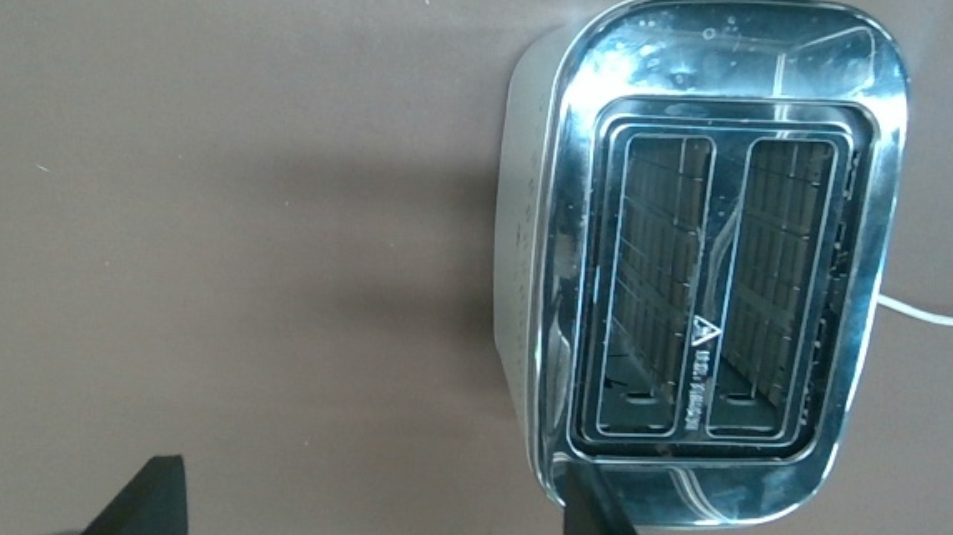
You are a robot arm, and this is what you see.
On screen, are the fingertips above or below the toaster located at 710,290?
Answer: Below.
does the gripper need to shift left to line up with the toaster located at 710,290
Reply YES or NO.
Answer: NO.
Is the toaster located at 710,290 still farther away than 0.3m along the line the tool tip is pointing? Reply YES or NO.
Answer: NO.
